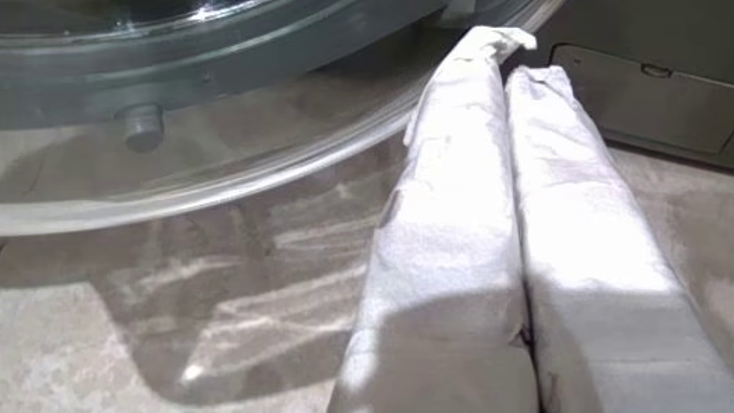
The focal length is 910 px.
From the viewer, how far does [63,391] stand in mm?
763

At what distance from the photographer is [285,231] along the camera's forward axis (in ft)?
2.676

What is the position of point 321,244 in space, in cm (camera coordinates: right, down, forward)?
(-3.7, 3.1, 81.0)

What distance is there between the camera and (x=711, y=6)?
2.034 feet

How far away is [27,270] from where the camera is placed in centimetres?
80.7

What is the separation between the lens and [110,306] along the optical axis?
791 mm

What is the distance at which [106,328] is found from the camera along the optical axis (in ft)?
2.568

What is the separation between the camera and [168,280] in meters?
0.800

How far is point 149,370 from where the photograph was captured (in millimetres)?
767

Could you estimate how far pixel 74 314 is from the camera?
0.790m
